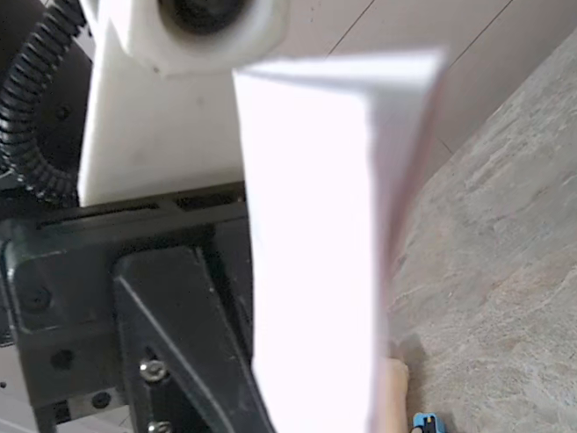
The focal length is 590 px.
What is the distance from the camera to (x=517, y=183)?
611mm

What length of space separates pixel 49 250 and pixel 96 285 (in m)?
0.014

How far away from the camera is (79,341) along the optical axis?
0.156m

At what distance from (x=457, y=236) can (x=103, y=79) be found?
0.538 metres

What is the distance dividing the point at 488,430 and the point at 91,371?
0.395 meters

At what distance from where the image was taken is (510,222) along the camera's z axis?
586mm

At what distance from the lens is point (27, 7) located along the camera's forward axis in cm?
20.5

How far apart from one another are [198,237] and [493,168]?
1.824ft

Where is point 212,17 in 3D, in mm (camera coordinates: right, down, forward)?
(-17, -37, 130)

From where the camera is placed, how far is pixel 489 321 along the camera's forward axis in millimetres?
533

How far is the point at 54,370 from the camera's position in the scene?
0.513ft

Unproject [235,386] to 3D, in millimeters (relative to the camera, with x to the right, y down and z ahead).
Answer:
(-12, 35, 124)

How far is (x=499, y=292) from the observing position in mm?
543

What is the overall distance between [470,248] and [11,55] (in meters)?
0.498

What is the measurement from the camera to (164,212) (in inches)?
6.21

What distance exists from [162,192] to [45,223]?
3.2cm

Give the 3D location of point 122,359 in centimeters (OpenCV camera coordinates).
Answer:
(-4.7, 3.9, 16.0)

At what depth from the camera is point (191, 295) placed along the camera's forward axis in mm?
138
